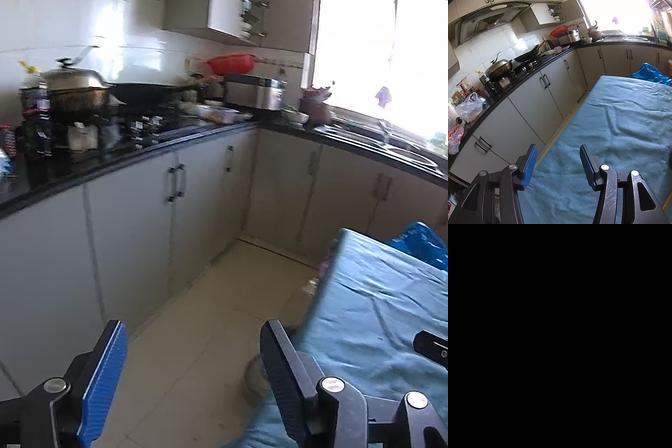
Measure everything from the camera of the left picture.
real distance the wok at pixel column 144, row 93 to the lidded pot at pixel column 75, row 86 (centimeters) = 38.0
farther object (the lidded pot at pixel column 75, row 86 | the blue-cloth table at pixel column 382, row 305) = lidded pot
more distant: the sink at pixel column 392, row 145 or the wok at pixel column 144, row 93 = sink
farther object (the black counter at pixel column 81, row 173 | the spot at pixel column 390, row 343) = black counter at pixel column 81, row 173
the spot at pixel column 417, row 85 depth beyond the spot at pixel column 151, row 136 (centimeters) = 58.5
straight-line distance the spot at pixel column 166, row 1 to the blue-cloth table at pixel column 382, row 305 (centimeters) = 172.3
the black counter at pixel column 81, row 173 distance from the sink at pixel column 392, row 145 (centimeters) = 181.4
